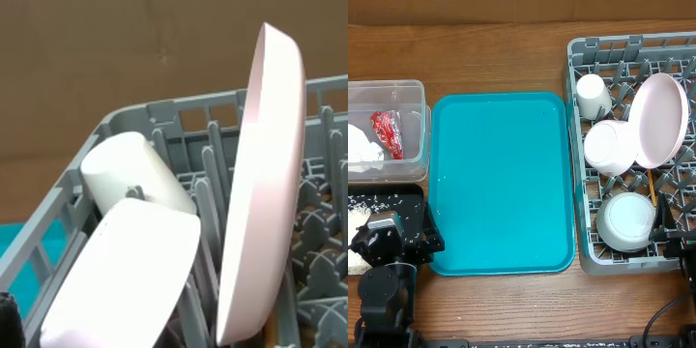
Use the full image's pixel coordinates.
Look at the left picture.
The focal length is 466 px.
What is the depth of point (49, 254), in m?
0.45
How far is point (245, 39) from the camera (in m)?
0.57
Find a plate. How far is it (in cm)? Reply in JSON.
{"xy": [267, 182], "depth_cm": 19.7}
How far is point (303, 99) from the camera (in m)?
0.21
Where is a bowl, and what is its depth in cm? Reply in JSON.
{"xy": [123, 279], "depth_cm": 24.3}
